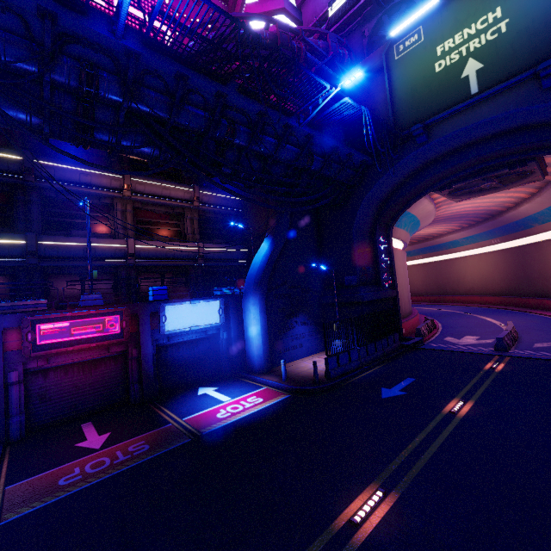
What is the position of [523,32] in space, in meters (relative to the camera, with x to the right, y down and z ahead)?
(10.45, -10.27, 11.63)

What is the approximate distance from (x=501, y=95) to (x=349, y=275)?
461 inches

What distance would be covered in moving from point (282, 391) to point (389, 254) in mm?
14055

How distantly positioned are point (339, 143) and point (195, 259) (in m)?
13.5

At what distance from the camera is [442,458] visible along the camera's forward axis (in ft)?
24.1

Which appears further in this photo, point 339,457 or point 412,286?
point 412,286

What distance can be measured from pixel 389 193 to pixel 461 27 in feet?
28.1

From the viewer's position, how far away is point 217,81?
393 inches

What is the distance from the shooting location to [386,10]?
1878 centimetres

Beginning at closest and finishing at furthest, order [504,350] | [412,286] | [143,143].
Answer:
[143,143], [504,350], [412,286]

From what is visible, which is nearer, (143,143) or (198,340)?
(143,143)

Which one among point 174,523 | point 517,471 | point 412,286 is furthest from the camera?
point 412,286

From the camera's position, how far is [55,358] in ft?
39.1

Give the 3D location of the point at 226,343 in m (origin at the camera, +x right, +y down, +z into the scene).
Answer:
(-3.03, 4.22, 17.19)

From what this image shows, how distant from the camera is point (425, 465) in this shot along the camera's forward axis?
7121 mm

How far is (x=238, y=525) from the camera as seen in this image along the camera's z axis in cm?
578

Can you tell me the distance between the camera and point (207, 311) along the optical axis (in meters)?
15.8

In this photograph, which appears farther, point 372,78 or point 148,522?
point 372,78

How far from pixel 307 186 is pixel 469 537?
1519 cm

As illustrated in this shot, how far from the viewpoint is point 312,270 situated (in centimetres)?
2006

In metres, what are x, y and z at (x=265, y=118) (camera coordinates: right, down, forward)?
(-0.43, -6.87, 12.04)

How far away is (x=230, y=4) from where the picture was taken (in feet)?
85.3

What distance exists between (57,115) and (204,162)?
4.90 m
